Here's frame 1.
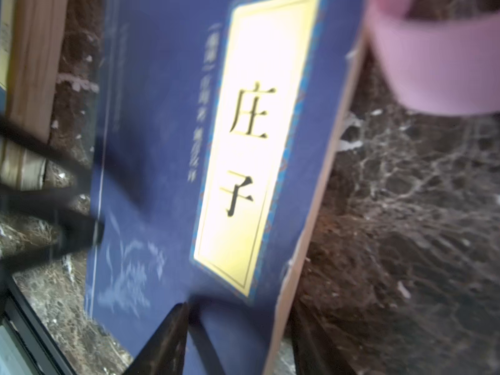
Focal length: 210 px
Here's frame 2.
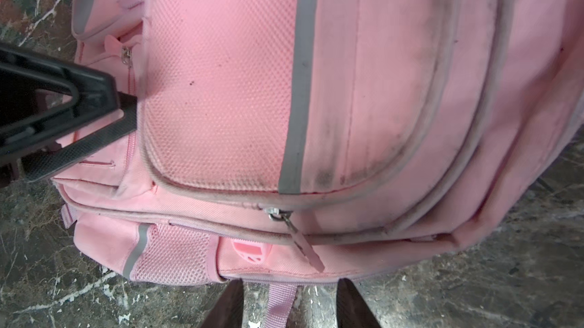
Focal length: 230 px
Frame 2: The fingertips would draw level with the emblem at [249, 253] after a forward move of 2.0 inches.
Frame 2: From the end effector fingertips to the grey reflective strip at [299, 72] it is 3.4 inches.
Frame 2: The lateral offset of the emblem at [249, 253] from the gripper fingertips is 1.0 inches left.
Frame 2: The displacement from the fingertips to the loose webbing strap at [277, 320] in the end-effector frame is 0.3 inches left, 4.0 inches down and 1.9 inches forward.
